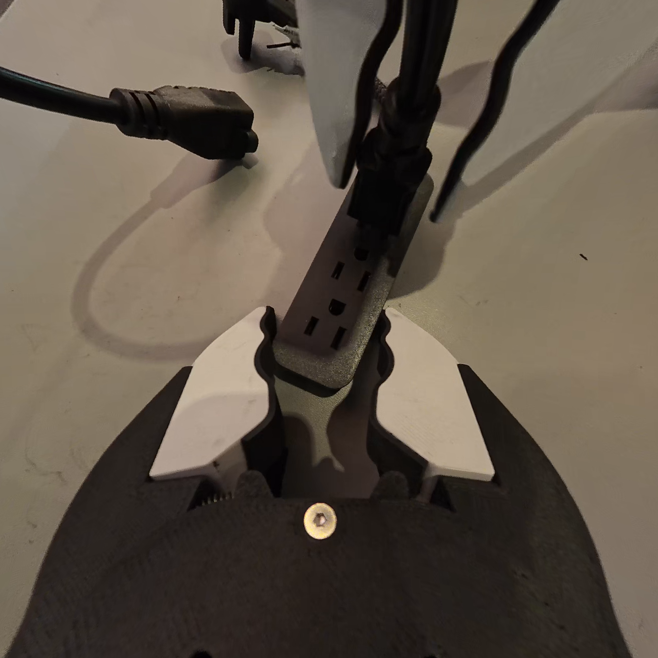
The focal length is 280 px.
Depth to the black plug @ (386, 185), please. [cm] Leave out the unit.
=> 10.1
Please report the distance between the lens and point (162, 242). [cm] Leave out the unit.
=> 15.7
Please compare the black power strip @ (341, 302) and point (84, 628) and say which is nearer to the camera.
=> point (84, 628)
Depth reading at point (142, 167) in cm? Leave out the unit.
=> 16.9
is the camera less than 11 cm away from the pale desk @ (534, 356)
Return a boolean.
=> False
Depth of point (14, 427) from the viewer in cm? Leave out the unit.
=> 13.5
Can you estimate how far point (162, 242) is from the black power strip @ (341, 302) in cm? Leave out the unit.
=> 11.3
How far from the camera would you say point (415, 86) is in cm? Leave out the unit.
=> 7.2
